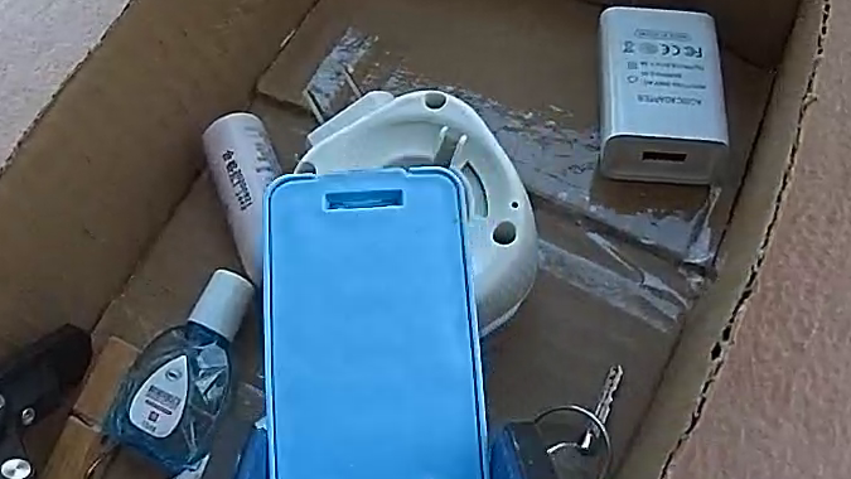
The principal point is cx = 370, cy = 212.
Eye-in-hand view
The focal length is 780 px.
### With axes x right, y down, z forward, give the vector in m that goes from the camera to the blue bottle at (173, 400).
(-0.052, 0.040, 0.193)

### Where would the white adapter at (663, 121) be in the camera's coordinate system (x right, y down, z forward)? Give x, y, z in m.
(0.075, -0.032, 0.194)

